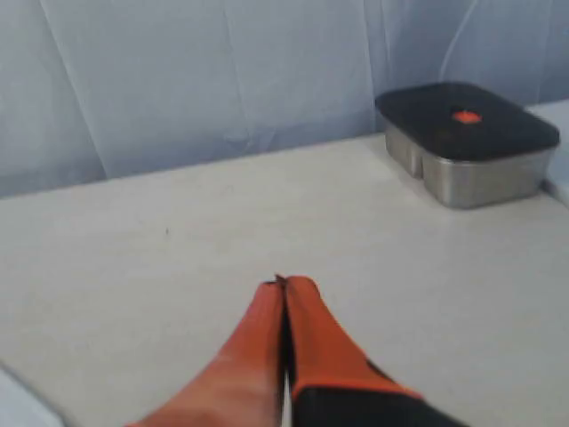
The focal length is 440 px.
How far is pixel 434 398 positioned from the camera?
12.13 inches

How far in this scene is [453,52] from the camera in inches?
28.15

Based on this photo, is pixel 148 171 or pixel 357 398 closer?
pixel 357 398

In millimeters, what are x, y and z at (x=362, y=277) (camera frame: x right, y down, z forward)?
(76, 79, 423)

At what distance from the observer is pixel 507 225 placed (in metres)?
0.469

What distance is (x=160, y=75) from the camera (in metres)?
0.666

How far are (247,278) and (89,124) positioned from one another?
16.34 inches

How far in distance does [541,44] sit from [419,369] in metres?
0.639

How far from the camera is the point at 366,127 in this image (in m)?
0.759

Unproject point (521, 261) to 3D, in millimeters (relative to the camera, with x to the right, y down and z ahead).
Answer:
(225, 63, 418)

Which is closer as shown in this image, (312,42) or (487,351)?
(487,351)

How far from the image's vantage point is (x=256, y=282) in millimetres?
434

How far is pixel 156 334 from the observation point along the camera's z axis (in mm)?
390

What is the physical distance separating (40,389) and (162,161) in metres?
0.438

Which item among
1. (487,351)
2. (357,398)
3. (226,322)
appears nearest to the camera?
(357,398)

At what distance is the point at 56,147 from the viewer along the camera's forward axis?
0.702m

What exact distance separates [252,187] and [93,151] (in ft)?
0.952

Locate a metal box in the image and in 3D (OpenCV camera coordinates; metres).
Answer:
[467, 142], at (0.205, -0.058, 0.492)
